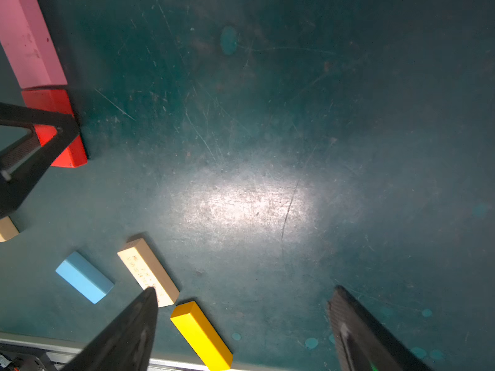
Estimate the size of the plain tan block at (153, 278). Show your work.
Real size: about 8.0 cm
Edges: (127, 242), (172, 304)
Size in the image = sqrt((172 - 127)^2 + (304 - 242)^2) = 77 px
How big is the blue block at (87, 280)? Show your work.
Real size: about 5.8 cm
Edges: (64, 260), (105, 295)
Size in the image = sqrt((105 - 64)^2 + (295 - 260)^2) = 54 px
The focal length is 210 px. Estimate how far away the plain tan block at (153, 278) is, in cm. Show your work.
Depth = focal length * real size / size in the image = 210 * 8.0 / 77 = 21.8 cm
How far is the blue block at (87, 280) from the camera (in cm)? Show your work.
Depth = focal length * real size / size in the image = 210 * 5.8 / 54 = 22.6 cm
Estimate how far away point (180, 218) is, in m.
0.20
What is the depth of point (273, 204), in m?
0.18
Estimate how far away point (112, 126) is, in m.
0.18
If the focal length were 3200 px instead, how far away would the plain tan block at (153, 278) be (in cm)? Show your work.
Depth = focal length * real size / size in the image = 3200 * 8.0 / 77 = 332.5 cm
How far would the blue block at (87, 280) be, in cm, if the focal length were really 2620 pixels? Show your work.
Depth = focal length * real size / size in the image = 2620 * 5.8 / 54 = 281.4 cm
